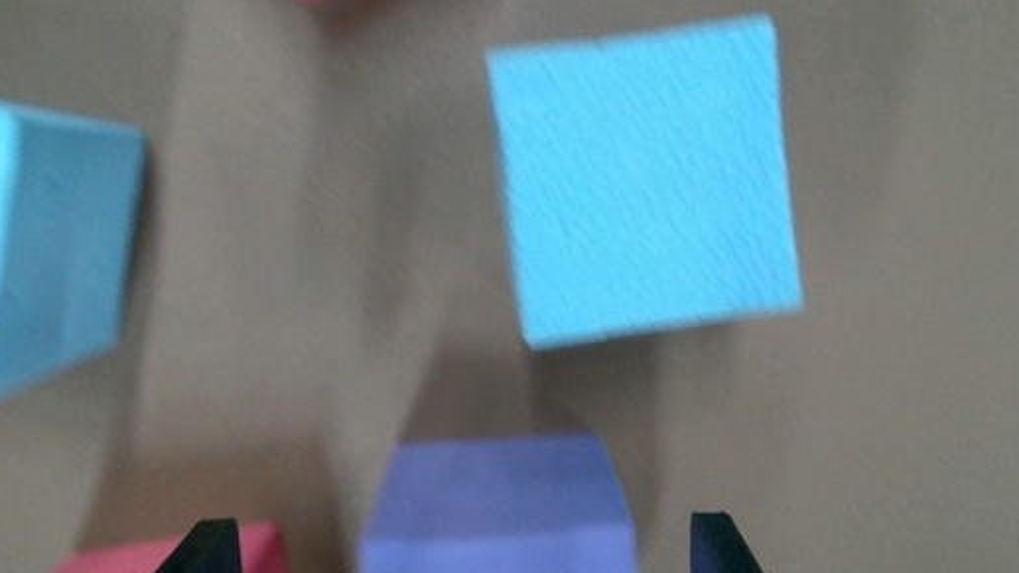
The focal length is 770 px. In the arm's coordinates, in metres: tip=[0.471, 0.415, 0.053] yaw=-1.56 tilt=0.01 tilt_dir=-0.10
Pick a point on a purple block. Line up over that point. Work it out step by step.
Purple block: at (497, 548)
Spot straight below the gripper: (466, 528)
Gap right in the picture ≈ 0.007 m
Gap up in the picture ≈ -0.002 m
Picture right, in the arm's axes = (cos(yaw), sin(yaw)) = (cos(-1.56), sin(-1.56)) = (0.011, -1.000)
Picture up, in the arm's axes = (-sin(yaw), cos(yaw)) = (1.000, 0.011)
Move = gap right · picture right + gap up · picture up = 0.007 · (0.011, -1.000) + (-0.002) · (1.000, 0.011) = (-0.002, -0.007) m
Target = tip + move = (0.471, 0.415) + (-0.002, -0.007) = (0.469, 0.408) m
Length of the move = √((-0.002)² + (-0.007)²) = 0.007 m
Already lined up (within 0.02 m)? 0.007 < 0.02, so yes
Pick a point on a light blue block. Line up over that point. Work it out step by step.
Light blue block: at (645, 174)
Spot straight below the gripper: (466, 528)
Gap right in the picture ≈ 0.038 m
Gap up in the picture ≈ 0.076 m
Picture right, in the arm's axes = (cos(yaw), sin(yaw)) = (cos(-1.56), sin(-1.56)) = (0.011, -1.000)
Picture up, in the arm's axes = (-sin(yaw), cos(yaw)) = (1.000, 0.011)
Move = gap right · picture right + gap up · picture up = 0.038 · (0.011, -1.000) + 0.076 · (1.000, 0.011) = (0.076, -0.037) m
Target = tip + move = (0.471, 0.415) + (0.076, -0.037) = (0.547, 0.378) m
Length of the move = √(0.076² + (-0.037)²) = 0.085 m
Already lined up (within 0.02 m)? 0.085 ≥ 0.02, so no
